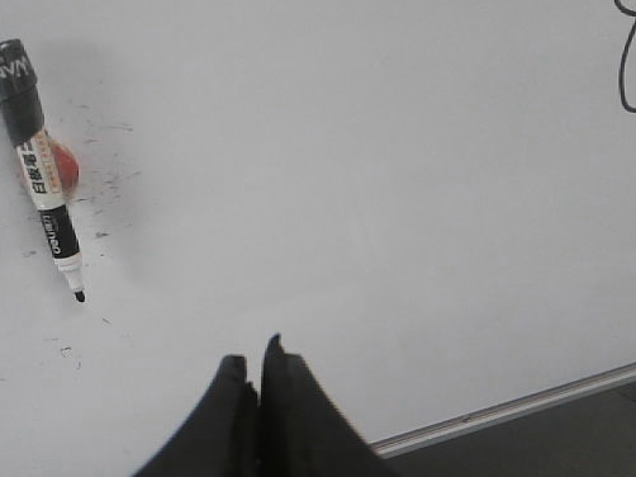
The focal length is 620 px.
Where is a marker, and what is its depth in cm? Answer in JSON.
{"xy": [6, 61], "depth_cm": 28.6}
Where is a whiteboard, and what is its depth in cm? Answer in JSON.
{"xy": [400, 178], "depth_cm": 38.4}
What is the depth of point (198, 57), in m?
0.329
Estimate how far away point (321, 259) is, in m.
0.395
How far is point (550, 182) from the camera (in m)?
0.408
